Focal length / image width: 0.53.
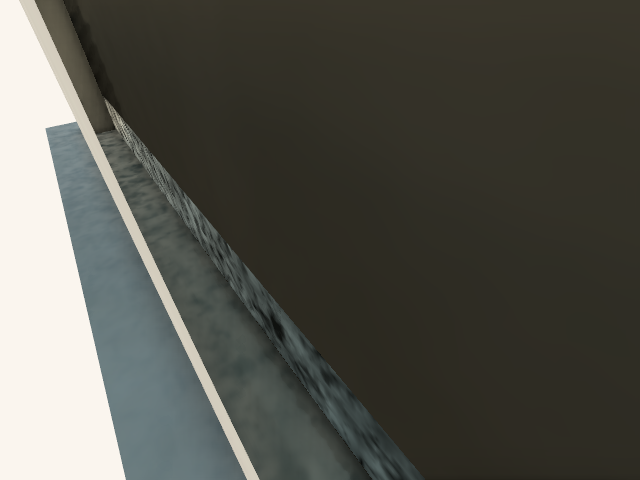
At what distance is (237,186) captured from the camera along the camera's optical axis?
12.99 inches

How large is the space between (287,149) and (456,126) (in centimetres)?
12.4

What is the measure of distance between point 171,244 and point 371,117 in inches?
23.75

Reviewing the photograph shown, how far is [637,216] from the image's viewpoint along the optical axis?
0.083 metres

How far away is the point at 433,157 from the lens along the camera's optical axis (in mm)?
126

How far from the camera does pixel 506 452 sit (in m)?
0.158

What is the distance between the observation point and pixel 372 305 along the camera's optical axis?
20.6cm

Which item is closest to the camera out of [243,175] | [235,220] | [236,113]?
[236,113]

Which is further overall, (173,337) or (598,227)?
(173,337)

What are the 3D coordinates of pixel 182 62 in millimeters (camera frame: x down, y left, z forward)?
(-164, 127, 320)

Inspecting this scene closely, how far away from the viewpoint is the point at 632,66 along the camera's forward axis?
7.4 cm

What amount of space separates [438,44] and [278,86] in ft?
0.362

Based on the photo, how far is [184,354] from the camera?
0.467 metres

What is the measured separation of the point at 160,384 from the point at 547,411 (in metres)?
0.433

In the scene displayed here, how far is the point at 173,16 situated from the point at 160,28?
0.055 metres

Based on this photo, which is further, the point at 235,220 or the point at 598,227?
the point at 235,220

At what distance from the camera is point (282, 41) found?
0.578 feet

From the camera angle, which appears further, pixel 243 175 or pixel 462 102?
pixel 243 175

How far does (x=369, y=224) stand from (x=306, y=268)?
103mm

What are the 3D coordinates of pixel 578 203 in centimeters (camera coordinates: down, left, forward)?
(-1.0, -6.9, 9.3)

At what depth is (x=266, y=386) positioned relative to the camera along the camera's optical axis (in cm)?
42.5

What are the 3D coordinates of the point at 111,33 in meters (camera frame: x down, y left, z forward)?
(-0.332, 0.336, 0.559)

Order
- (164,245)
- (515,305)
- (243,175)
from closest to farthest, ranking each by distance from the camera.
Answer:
1. (515,305)
2. (243,175)
3. (164,245)
